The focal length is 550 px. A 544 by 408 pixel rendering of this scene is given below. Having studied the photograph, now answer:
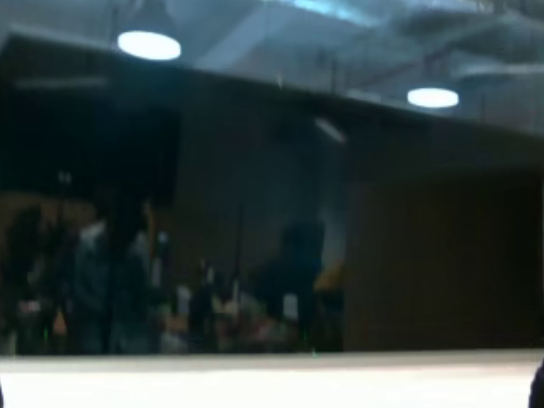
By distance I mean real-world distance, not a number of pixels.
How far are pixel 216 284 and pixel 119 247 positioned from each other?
15.7 cm

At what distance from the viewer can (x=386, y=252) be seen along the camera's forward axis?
38.57 inches

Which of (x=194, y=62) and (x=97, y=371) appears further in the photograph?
(x=194, y=62)

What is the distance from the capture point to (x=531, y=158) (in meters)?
1.139

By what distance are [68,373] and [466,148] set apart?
811 millimetres

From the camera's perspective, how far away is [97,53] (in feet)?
2.637

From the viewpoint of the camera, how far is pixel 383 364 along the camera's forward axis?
3.079 ft

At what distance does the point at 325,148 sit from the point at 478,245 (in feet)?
1.185

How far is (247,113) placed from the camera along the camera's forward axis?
90.2 centimetres

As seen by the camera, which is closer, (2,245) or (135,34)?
(2,245)

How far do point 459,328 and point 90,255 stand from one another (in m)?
0.665

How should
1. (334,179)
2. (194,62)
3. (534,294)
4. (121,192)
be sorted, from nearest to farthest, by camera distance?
(121,192) → (194,62) → (334,179) → (534,294)

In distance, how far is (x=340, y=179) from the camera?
0.962 meters

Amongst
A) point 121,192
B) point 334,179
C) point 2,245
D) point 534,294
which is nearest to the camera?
point 2,245

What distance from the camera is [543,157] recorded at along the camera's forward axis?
3.774 feet

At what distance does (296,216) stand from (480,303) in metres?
0.406

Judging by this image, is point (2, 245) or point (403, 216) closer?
point (2, 245)

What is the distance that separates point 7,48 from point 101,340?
0.424m

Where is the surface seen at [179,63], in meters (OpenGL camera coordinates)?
(-0.146, 0.222, -0.862)

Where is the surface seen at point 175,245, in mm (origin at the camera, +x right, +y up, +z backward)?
(-143, -61, -824)

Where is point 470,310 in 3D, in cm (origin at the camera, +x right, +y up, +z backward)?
(36.6, -19.6, -103.3)

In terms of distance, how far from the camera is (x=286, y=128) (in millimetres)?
930

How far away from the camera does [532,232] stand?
111.0 centimetres
